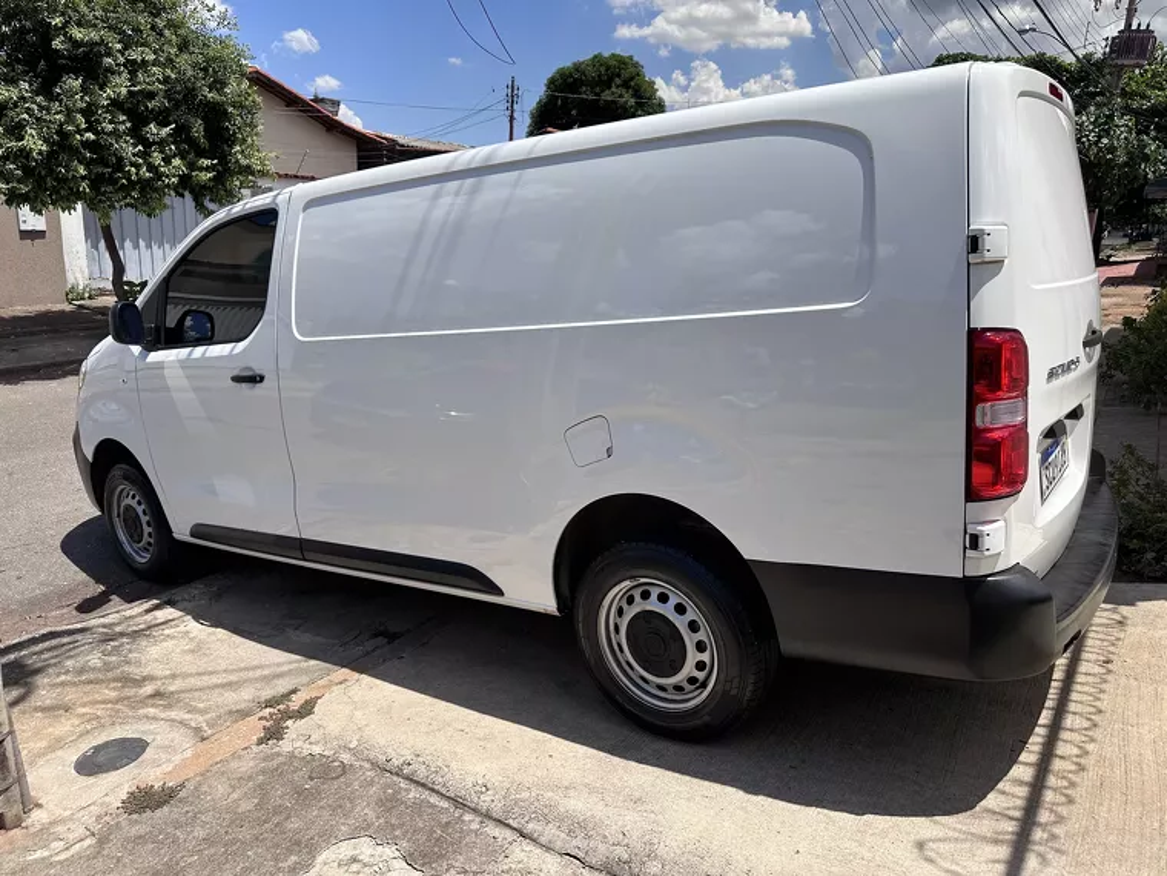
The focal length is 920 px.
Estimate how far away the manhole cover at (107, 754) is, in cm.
348.4
